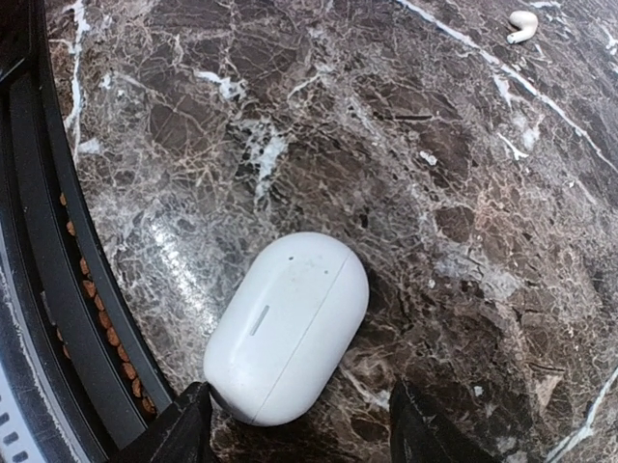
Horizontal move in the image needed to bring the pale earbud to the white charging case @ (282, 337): left.
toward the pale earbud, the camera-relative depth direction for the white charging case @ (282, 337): farther
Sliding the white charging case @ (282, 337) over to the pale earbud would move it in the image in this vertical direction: up.
